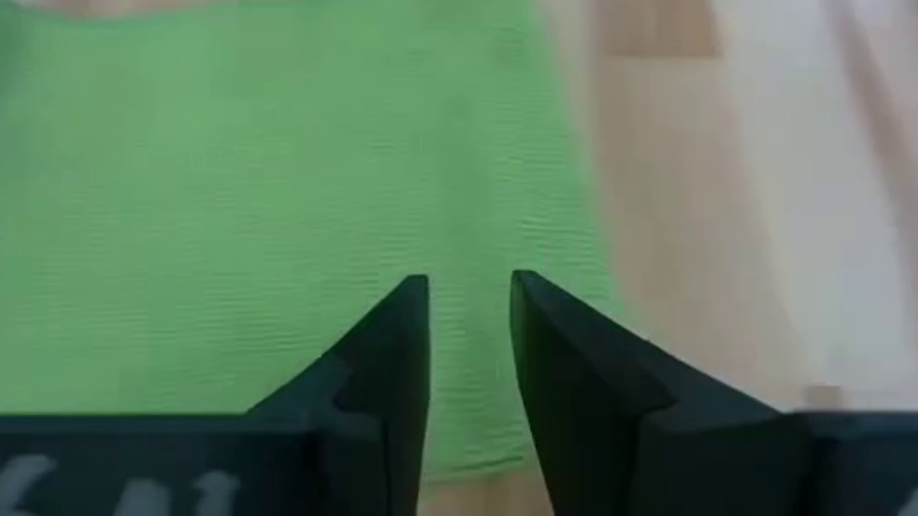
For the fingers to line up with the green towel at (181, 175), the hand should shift 83 millimeters left.
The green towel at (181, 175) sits 183 millimeters from the camera.
